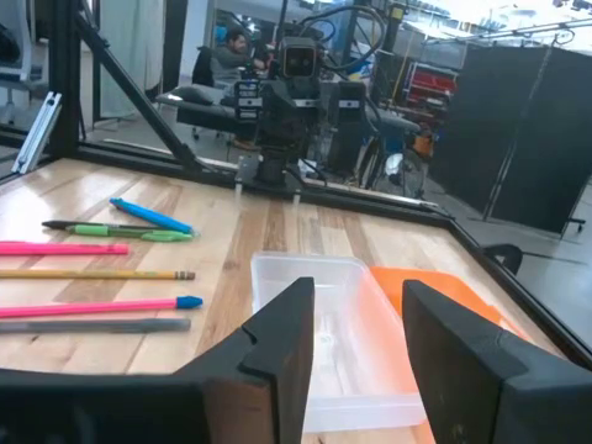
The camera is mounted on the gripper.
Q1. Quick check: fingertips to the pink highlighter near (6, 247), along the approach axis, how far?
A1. 10.6 inches

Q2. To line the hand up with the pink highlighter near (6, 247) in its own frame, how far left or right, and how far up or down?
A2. 12.9 inches left / 4.2 inches down

